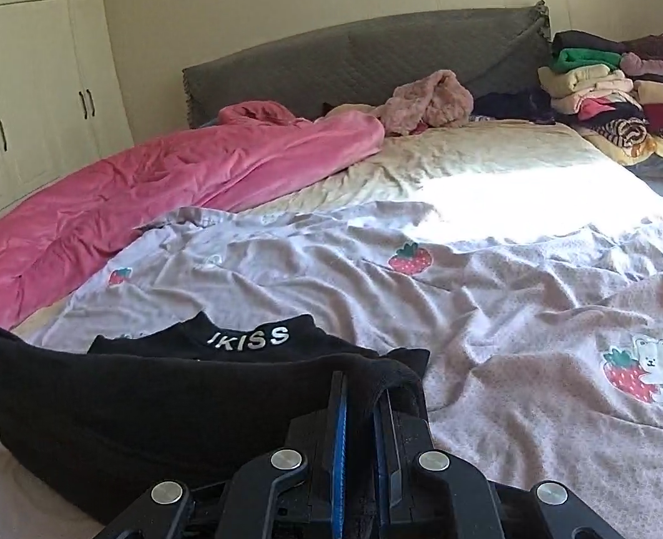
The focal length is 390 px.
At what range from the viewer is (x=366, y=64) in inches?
73.26

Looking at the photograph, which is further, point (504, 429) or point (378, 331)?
point (378, 331)

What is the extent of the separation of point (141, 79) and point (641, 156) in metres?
3.14

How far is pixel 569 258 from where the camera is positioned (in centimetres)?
40.2

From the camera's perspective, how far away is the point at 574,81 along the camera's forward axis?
4.067ft

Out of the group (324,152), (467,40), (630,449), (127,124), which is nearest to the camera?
(630,449)

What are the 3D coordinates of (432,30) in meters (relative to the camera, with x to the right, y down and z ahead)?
(0.507, -1.276, 1.701)

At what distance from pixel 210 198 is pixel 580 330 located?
2.868 ft

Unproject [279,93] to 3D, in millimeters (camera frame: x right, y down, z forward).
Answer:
(-312, -1015, 2046)

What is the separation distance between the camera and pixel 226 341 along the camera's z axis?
39.4 cm

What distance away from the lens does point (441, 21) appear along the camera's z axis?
169.8cm

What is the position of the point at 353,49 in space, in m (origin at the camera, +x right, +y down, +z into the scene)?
(0.102, -1.208, 1.857)

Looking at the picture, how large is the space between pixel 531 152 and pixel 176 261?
962 millimetres

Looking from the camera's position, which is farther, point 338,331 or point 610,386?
point 338,331

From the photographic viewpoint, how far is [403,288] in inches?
17.04

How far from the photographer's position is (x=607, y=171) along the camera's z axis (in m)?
0.71

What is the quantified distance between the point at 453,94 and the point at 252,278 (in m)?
1.42

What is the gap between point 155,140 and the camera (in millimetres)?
1209

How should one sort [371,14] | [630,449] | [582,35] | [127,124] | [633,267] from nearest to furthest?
[630,449] < [633,267] < [582,35] < [371,14] < [127,124]

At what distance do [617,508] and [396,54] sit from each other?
2095 mm

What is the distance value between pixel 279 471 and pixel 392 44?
84.56 inches

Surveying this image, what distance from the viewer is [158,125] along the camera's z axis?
2561 mm

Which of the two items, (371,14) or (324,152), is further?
(371,14)
